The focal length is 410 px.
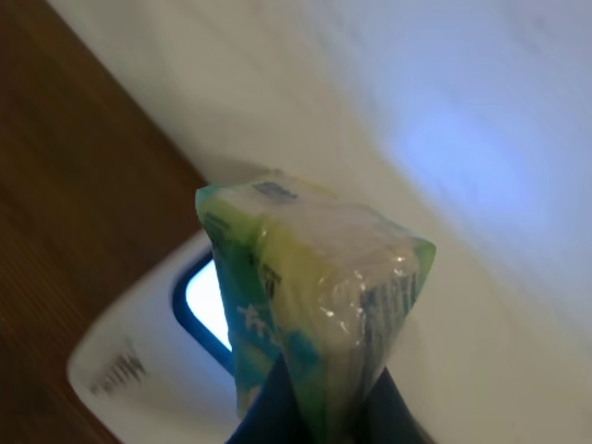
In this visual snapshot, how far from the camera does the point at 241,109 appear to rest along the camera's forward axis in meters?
0.261

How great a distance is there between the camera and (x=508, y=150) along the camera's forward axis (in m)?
0.181

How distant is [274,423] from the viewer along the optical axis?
0.063 metres

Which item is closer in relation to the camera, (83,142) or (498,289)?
(498,289)

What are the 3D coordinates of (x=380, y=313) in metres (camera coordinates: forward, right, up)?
(0.069, 0.015, -0.016)

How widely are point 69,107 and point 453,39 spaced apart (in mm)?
237

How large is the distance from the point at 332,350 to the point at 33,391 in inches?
6.64

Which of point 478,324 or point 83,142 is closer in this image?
point 478,324

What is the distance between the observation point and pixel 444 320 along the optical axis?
0.233 m

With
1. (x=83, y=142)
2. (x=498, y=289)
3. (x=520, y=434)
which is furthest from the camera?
(x=83, y=142)

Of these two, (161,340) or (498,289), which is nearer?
(161,340)

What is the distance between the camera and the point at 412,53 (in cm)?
19.0

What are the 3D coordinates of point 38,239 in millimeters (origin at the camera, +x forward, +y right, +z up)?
(217, -130, -9)

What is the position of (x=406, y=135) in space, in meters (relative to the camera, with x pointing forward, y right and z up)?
(0.206, 0.057, 0.044)

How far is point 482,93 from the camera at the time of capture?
17.9 cm

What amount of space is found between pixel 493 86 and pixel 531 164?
0.039m

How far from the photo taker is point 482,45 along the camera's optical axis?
0.172 meters

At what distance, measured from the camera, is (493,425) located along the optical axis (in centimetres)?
24.1

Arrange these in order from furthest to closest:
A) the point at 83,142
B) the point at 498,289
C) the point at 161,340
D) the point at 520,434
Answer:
the point at 83,142 → the point at 520,434 → the point at 498,289 → the point at 161,340

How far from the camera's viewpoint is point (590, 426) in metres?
0.207

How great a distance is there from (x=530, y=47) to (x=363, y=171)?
9.9cm

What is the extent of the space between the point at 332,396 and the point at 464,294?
6.95 inches

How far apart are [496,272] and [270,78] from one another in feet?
0.540
